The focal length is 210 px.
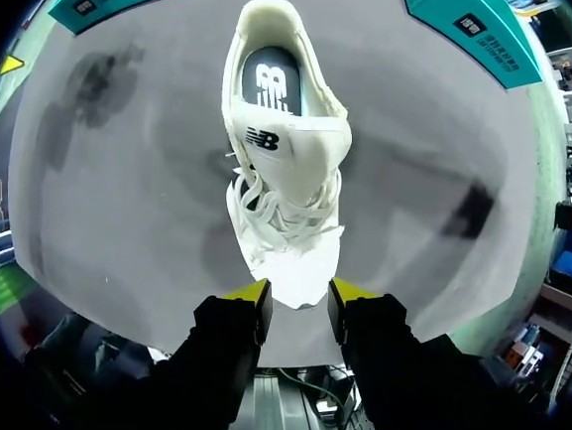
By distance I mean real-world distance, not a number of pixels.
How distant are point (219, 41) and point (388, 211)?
12.51 inches

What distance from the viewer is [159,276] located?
23.9 cm

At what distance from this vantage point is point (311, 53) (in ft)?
0.427

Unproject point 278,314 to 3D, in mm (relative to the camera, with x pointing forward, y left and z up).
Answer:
(259, 12, -132)

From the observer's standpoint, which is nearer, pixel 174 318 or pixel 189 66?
pixel 189 66

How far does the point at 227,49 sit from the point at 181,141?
13.3cm

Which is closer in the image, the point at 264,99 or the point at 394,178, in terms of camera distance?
the point at 264,99

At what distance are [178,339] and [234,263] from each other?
175mm

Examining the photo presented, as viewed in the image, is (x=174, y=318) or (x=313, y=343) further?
(x=313, y=343)

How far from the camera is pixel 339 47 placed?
208 millimetres

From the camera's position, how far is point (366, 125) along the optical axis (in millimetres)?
229

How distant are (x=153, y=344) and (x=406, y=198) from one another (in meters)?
0.462

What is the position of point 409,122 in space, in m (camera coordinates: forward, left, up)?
(0.232, -0.169, 0.126)

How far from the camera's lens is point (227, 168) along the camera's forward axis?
0.740ft

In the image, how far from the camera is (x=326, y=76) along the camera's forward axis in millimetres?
215

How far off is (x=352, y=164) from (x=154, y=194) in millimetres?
245

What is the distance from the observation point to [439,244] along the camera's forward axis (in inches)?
10.46

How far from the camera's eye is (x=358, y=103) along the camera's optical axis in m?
0.224

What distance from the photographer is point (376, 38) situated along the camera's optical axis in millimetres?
206

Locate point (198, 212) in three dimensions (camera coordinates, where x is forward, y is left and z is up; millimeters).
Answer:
(231, 102, 3)

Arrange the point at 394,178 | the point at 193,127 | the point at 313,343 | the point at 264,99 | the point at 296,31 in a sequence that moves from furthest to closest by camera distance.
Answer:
the point at 313,343, the point at 394,178, the point at 193,127, the point at 264,99, the point at 296,31

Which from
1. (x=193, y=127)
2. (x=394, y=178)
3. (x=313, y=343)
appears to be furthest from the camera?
(x=313, y=343)

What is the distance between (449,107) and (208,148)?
0.368 meters
